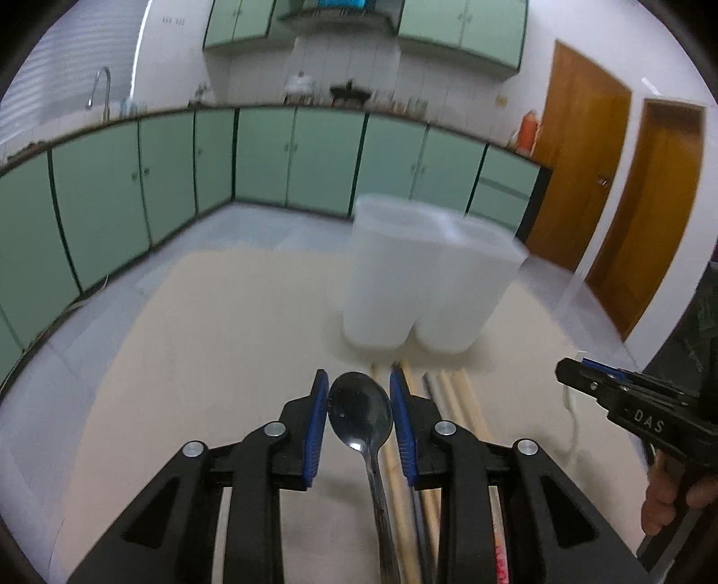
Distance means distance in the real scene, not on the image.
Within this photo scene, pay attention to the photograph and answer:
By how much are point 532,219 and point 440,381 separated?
171.3 cm

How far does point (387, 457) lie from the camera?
6.88 inches

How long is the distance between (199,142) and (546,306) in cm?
236.2

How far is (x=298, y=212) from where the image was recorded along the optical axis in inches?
72.52

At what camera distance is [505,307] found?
14.04 inches

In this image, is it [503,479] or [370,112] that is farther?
[370,112]

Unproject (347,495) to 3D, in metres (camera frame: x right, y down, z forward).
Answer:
(-0.007, 0.123, 0.149)

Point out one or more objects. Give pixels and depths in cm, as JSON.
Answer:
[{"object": "metal spoon", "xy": [361, 411], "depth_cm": 10.8}, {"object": "beige table", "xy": [202, 341], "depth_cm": 22.5}, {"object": "white two-compartment utensil holder", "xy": [426, 279], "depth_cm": 21.2}]

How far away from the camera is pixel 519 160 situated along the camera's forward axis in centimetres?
126.8

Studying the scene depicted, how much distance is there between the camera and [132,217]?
95.5 centimetres

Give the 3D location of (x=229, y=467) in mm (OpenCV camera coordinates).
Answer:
(-36, 45, 61)

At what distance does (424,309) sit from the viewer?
0.247 m

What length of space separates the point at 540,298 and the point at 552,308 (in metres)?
0.108

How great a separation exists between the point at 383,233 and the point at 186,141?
1.633 meters

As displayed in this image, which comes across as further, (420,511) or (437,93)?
(437,93)

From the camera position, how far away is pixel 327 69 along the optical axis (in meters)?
1.562

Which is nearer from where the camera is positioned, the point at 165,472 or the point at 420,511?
the point at 165,472

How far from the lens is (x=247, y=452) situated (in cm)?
6.4
